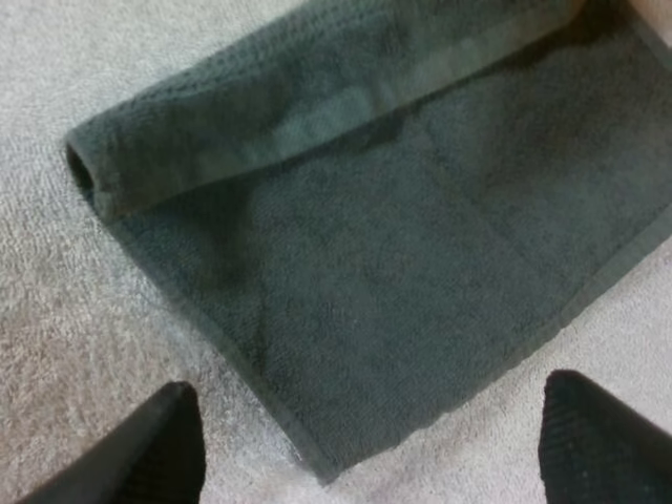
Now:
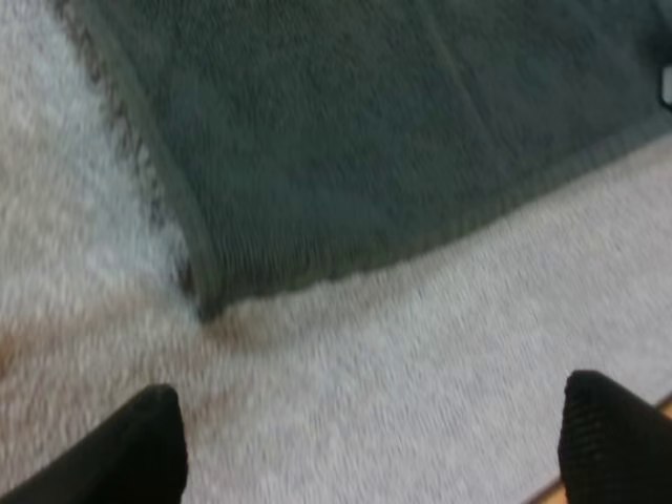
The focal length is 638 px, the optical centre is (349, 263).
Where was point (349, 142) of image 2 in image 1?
[411, 316]
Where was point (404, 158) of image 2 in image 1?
[460, 311]
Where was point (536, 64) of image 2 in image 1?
[562, 187]
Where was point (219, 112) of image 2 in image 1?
[309, 330]
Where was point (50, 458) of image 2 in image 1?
out of view
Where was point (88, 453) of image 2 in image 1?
on the gripper
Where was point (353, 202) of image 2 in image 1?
[426, 361]
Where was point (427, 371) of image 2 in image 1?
[523, 477]
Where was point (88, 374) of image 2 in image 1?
out of view
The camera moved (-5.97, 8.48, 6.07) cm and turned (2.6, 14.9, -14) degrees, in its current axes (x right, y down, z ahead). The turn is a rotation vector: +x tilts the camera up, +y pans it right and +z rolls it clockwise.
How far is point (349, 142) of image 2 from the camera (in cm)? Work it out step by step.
Match in image 1: (411, 316)
Lens distortion: small
Corrected for the turn = (411, 316) rotated by (-2.6, -14.9, 14) degrees = (227, 339)
Disparity in y = 339 - 142 = 197 px
Pixels from centre = 339 - 263 = 76 px
Depth = (focal length · move down - pixels from centre · move ahead) / disparity = (638 · 8.48 - 76 · 6.07) / 197 = (5410.24 - 461.32) / 197 = 4948.92 / 197 = 25.1 cm
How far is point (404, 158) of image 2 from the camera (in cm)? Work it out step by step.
Match in image 1: (460, 311)
Lens distortion: small
Corrected for the turn = (460, 311) rotated by (-2.6, -14.9, 14) degrees = (276, 345)
Disparity in y = 345 - 158 = 187 px
Pixels from centre = 345 - 263 = 82 px
Depth = (focal length · move down - pixels from centre · move ahead) / disparity = (638 · 8.48 - 82 · 6.07) / 187 = (5410.24 - 497.74) / 187 = 4912.5 / 187 = 26.3 cm
